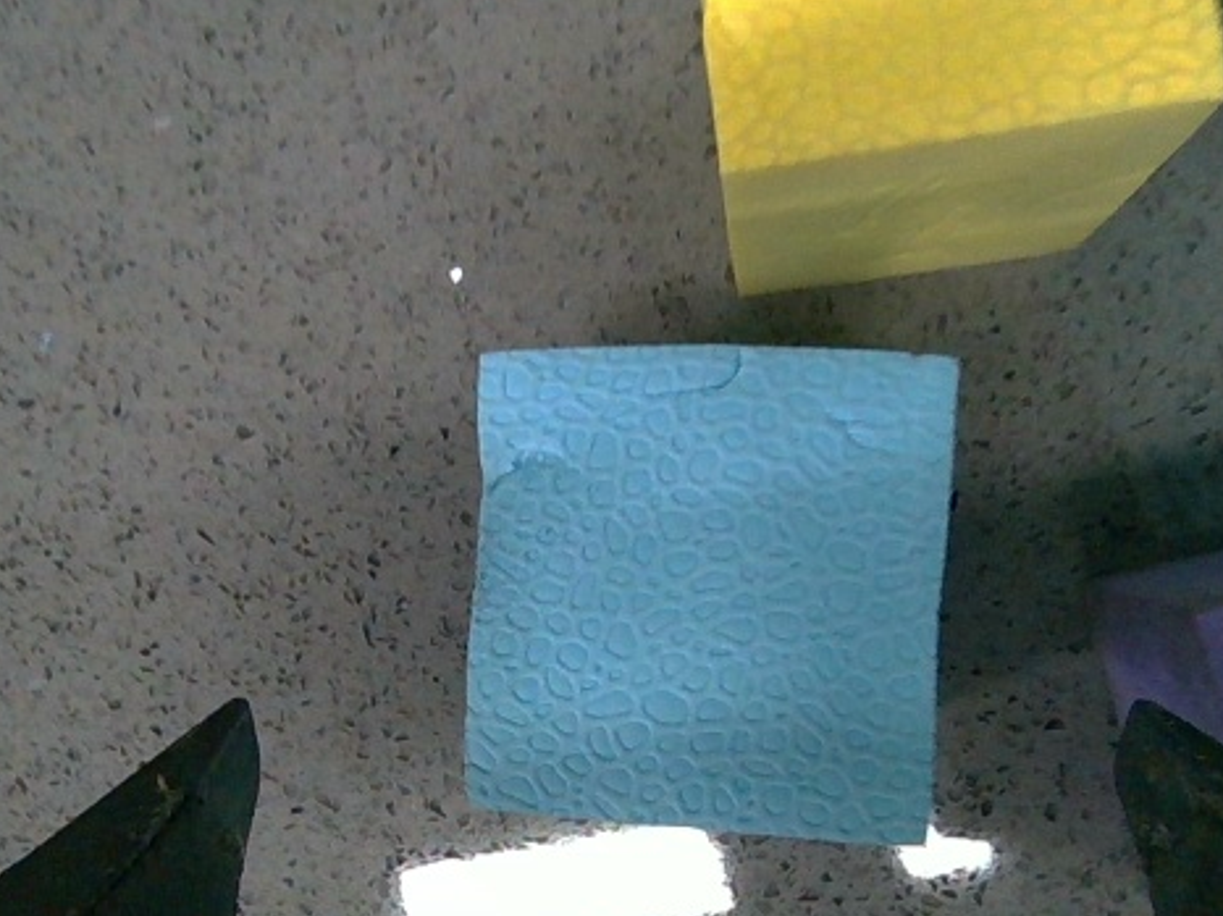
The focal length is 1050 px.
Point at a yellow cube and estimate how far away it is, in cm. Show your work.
Pixel: (961, 45)
Edges: (708, 74), (1219, 10)
Span in the image = √((1219 − 708)² + (74 − 10)²) = 515 px
Actual span ≈ 5.5 cm
Distance = focal length × actual span ÷ span in the image = 1050 × 5.5 ÷ 515 = 11.2 cm
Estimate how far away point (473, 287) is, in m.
0.189
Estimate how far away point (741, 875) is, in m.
0.176
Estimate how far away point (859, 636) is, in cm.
11.9
